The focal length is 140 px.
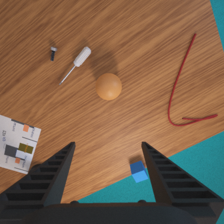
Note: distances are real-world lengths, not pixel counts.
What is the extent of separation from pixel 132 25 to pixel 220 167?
5.837 feet

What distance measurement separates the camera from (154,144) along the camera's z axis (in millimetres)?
469

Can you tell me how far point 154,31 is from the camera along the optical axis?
0.332 meters

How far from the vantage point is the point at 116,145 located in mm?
467

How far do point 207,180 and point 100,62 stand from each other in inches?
73.08

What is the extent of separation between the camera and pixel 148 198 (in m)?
1.643

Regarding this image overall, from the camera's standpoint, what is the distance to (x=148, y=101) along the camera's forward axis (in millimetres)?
406

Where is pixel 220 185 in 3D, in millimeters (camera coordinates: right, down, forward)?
(1241, 844, 1590)

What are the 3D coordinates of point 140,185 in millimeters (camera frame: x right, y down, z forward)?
(317, 823, 1550)

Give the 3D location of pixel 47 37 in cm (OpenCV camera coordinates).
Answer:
(-15.3, -17.9, 33.1)

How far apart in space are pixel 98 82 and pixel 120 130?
0.181 meters

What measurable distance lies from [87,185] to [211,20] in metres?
0.639

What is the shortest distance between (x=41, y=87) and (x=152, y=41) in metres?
0.313

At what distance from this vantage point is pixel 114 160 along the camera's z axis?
0.493 m

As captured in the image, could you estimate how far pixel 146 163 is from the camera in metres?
0.133

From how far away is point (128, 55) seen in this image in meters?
0.353

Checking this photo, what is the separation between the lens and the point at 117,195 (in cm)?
160.7
